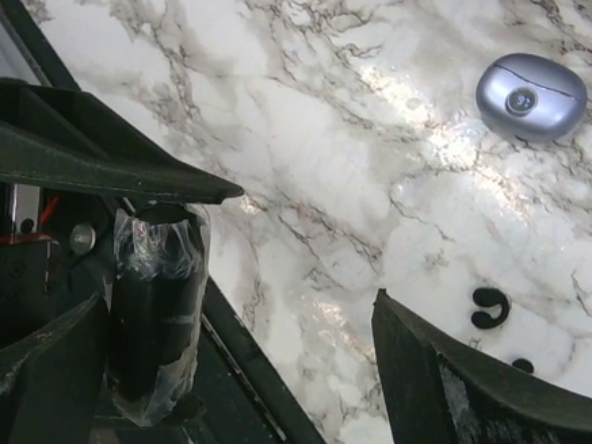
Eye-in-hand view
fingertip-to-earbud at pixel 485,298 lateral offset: Right by 15 centimeters.
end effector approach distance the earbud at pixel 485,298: 11 centimeters.
